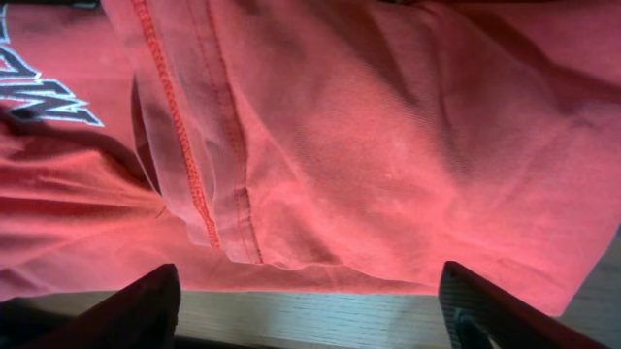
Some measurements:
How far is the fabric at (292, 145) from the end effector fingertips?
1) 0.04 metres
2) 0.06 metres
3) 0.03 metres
2
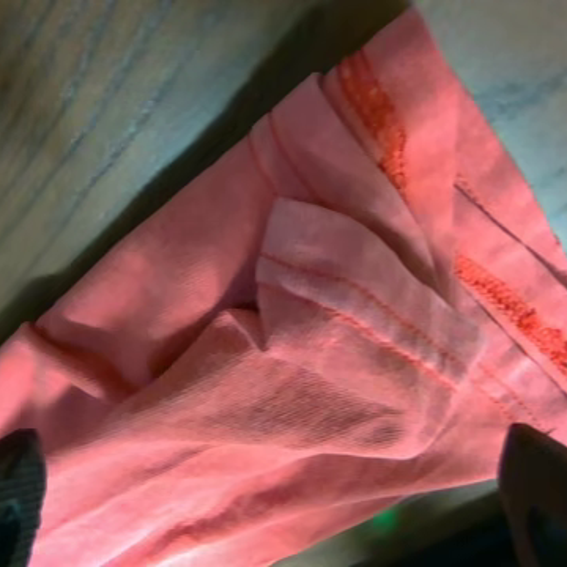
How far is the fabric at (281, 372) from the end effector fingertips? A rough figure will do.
0.03 metres
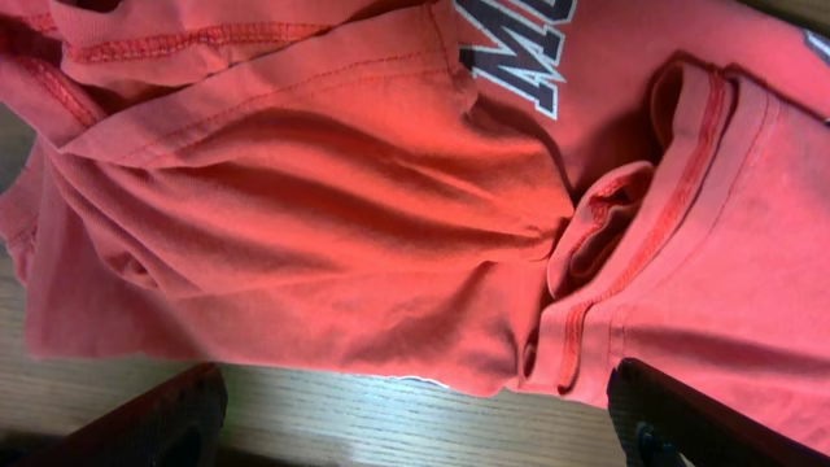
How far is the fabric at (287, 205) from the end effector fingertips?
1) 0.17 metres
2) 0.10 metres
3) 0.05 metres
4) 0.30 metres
2
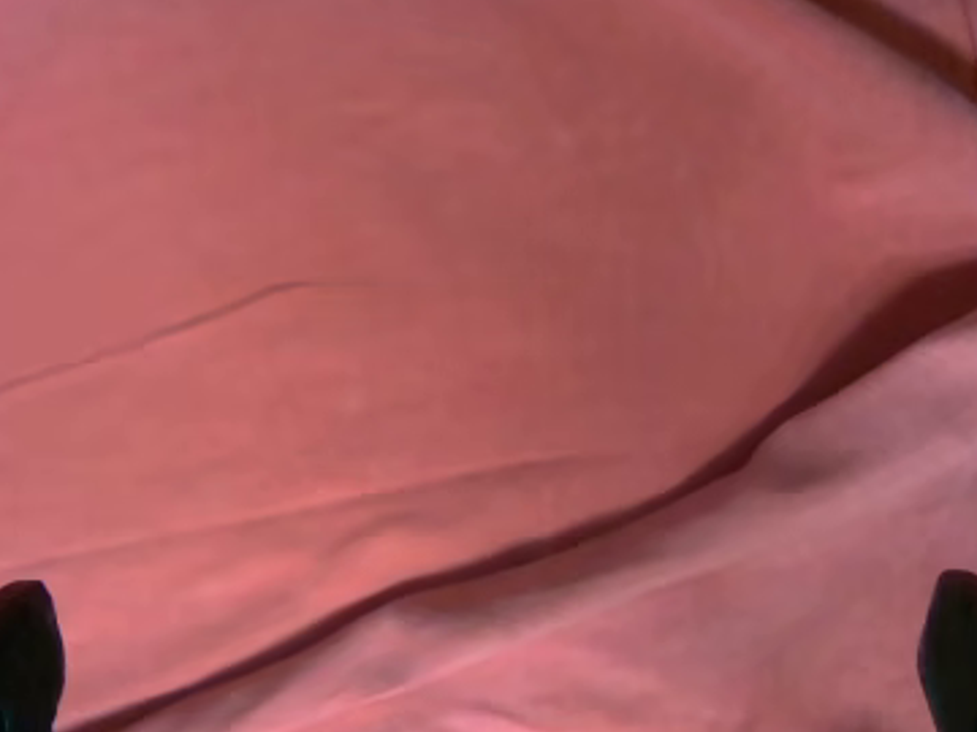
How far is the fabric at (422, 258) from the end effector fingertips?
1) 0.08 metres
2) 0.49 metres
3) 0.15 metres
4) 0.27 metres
3
